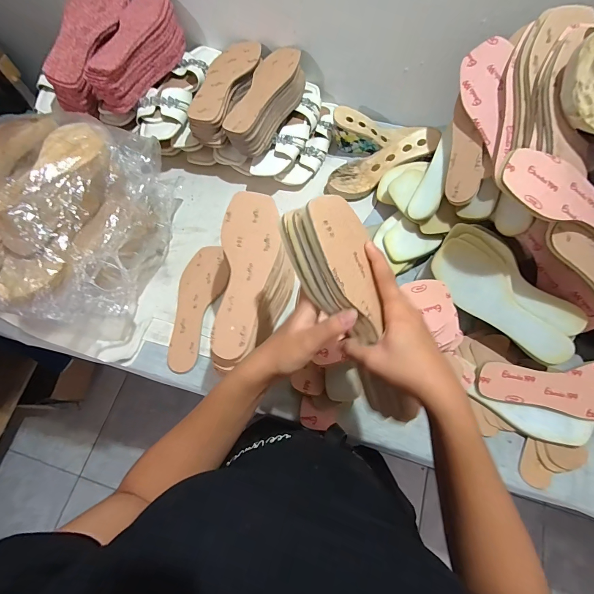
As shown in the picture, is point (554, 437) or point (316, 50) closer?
point (554, 437)

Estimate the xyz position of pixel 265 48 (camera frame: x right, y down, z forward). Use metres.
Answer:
(-0.067, -0.527, 0.686)

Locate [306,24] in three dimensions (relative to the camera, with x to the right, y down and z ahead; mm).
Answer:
(19, -554, 657)

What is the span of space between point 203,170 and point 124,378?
0.959 m

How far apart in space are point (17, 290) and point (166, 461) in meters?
0.336

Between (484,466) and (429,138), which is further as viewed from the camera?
(429,138)

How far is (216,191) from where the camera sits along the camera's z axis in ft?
2.353

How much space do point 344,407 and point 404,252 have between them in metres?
0.297

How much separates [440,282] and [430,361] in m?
0.277

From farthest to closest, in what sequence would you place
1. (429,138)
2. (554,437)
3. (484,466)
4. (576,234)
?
1. (429,138)
2. (554,437)
3. (576,234)
4. (484,466)

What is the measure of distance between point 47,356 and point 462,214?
136.1cm

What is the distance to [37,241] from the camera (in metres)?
0.433

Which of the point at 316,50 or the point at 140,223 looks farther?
the point at 316,50

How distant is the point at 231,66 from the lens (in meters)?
0.653

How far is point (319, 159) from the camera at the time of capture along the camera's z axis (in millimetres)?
693

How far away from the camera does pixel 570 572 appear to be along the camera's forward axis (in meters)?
1.028

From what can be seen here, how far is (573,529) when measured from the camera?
105.3 cm

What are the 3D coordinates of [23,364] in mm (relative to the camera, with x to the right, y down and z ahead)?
(-956, 236, 1131)

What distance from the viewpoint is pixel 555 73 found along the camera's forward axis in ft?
1.361

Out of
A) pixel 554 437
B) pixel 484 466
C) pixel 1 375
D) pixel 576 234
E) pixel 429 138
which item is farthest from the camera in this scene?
pixel 1 375

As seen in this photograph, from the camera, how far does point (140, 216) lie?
57.8 cm

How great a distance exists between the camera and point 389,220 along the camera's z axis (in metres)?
0.632

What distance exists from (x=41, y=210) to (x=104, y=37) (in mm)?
409
